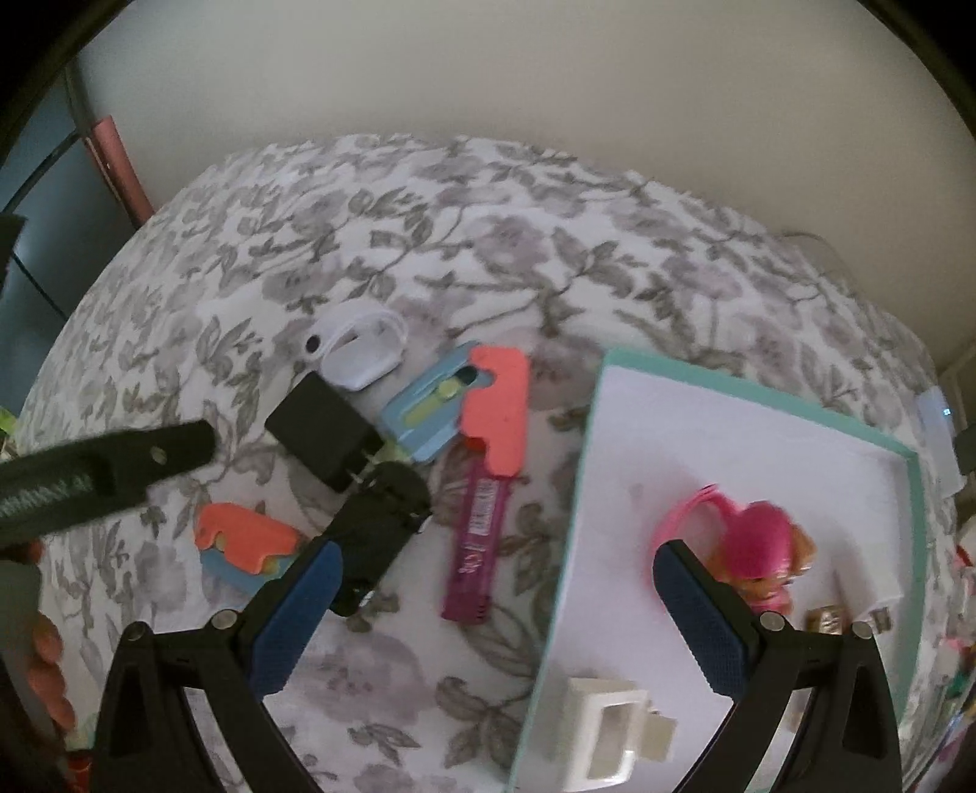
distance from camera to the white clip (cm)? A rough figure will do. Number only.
11
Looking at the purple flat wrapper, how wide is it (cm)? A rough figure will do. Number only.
2
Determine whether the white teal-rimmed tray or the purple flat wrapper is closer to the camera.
purple flat wrapper
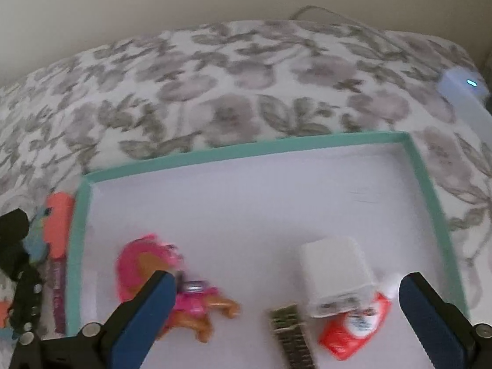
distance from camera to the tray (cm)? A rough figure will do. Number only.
20
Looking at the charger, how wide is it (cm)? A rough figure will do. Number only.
4
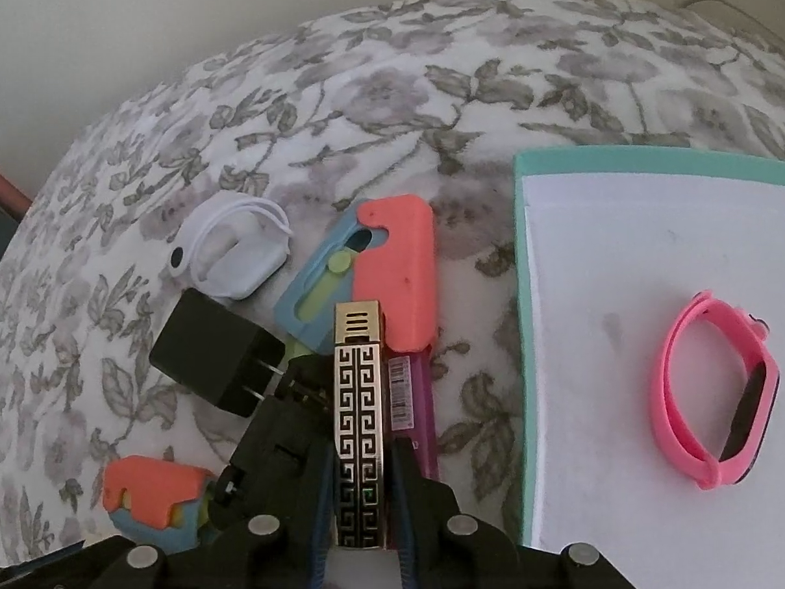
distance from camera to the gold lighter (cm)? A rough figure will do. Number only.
12
